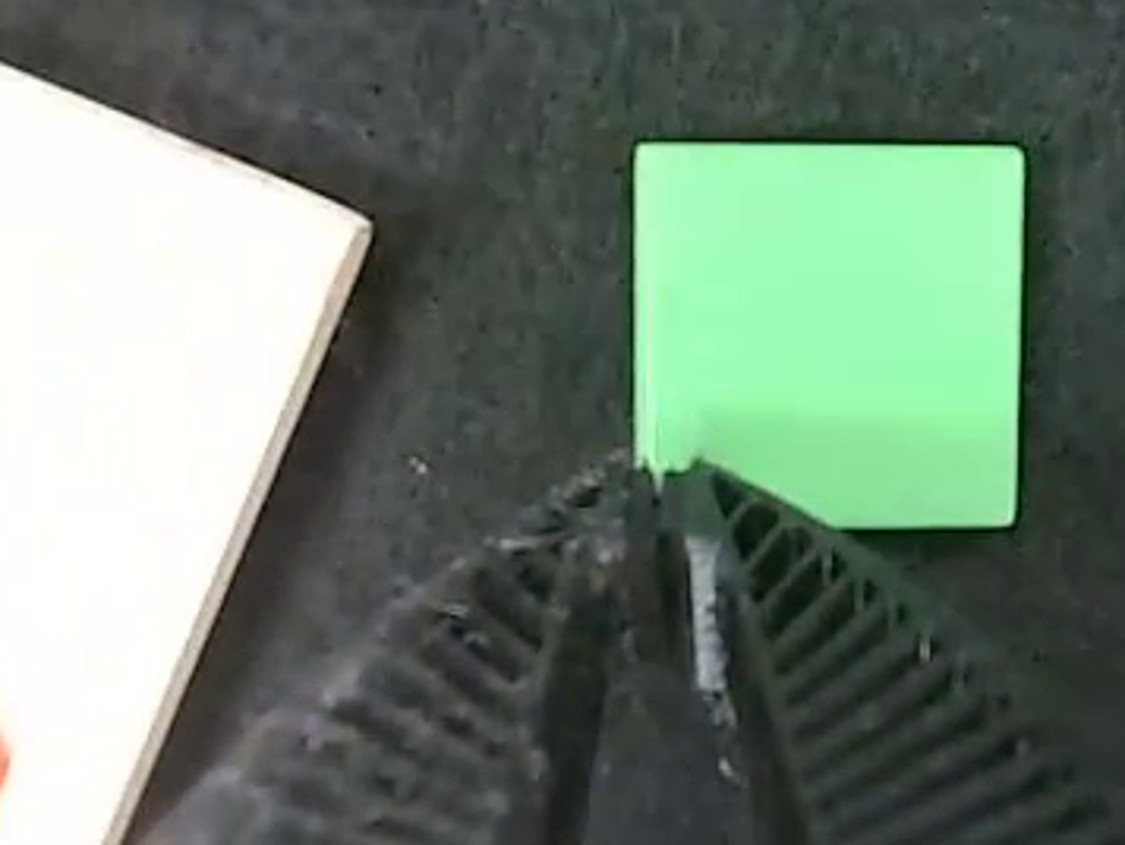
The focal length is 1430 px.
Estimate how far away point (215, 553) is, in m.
0.135
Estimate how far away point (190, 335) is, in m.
0.133
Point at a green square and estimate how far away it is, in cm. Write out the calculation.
Position in the image: (830, 288)
Opposite edges: (636, 333), (1017, 338)
Apparent size = sqrt((1017 - 636)^2 + (338 - 333)^2) = 381 px
True size ≈ 3.6 cm
Distance from the camera = focal length * true size / apparent size = 1430 * 3.6 / 381 = 13.5 cm
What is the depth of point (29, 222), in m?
0.133
